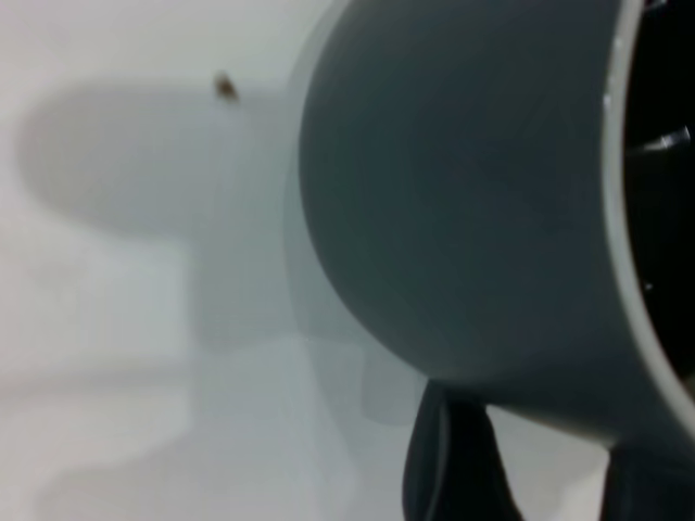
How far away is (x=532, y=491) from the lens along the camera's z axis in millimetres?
196

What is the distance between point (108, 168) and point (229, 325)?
4.4cm

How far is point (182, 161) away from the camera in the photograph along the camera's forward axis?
0.489 ft

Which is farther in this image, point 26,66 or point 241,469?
point 241,469

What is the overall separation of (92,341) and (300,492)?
0.211ft

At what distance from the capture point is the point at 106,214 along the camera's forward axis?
145 mm

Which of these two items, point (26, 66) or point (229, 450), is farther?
point (229, 450)

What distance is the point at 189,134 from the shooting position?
14.9cm

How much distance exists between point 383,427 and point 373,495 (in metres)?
0.019

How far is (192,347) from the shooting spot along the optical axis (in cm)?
15.5

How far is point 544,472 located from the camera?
19.7cm

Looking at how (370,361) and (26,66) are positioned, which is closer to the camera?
(26,66)

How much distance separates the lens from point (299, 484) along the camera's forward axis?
0.169 metres

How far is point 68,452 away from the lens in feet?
0.487

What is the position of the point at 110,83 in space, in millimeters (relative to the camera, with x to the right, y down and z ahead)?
(-50, -40, 144)

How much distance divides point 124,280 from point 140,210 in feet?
0.053

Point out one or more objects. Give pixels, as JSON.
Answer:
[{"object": "cup", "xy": [467, 194]}]

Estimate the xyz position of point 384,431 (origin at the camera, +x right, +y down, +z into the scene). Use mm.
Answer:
(11, 43, 174)
